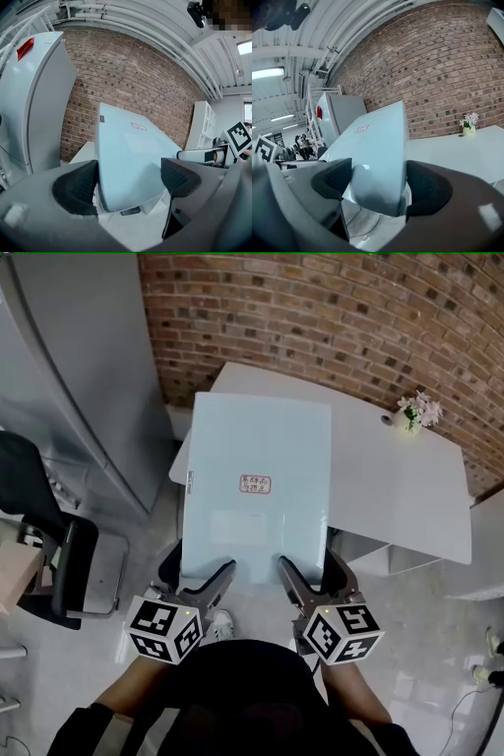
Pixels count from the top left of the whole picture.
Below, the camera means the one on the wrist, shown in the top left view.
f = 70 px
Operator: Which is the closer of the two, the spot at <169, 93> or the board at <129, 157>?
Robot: board at <129, 157>
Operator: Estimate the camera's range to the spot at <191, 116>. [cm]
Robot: 129.3
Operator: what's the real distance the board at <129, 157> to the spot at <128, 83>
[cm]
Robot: 98.4
